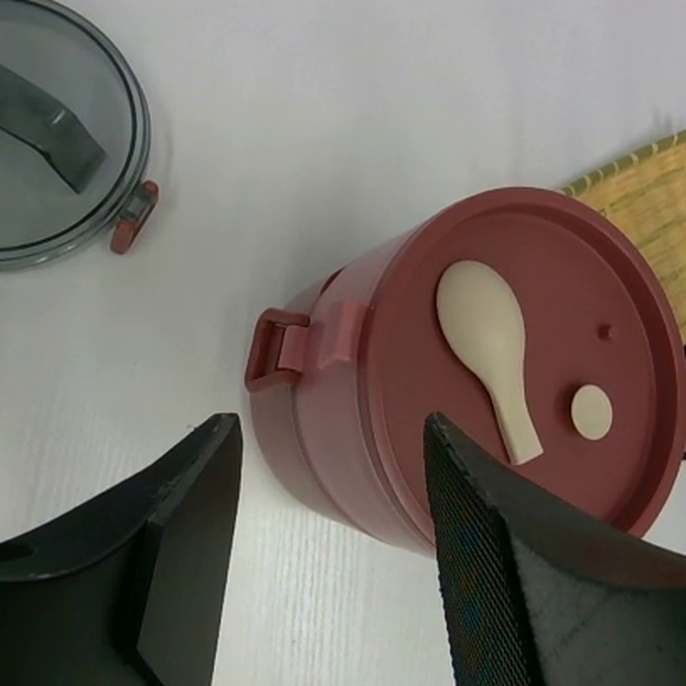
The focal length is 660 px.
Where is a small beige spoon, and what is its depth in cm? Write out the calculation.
Position in the image: (481, 319)
Edges: (455, 265), (532, 419)
Span in the image = sqrt((532 - 455)**2 + (419 - 265)**2) = 172 px
Actual span ~ 6.3 cm
Distance = focal length * actual span / span in the image = 660 * 6.3 / 172 = 24.2 cm
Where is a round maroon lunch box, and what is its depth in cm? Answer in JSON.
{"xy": [351, 364], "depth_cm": 21.9}
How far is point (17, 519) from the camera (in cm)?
31.7
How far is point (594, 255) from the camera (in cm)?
26.6
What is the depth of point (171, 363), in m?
0.353
